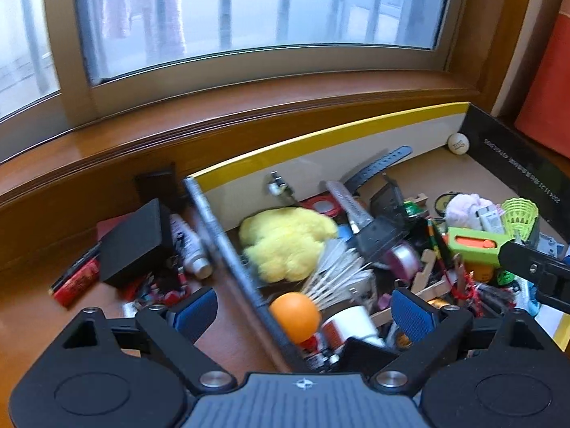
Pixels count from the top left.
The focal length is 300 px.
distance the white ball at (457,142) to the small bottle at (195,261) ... 47.1 cm
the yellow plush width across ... 7.8 cm
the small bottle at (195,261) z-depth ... 28.5 cm
